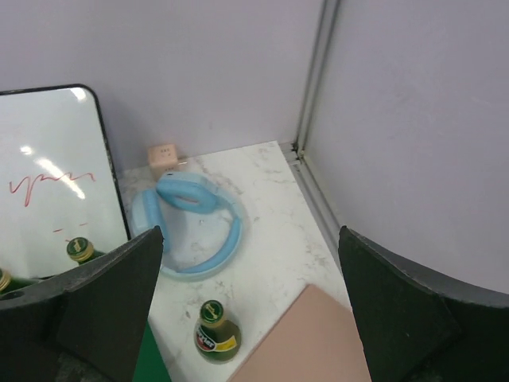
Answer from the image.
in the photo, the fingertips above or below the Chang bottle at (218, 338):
above
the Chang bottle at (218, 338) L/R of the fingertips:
left
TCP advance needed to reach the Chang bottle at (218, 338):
1 in
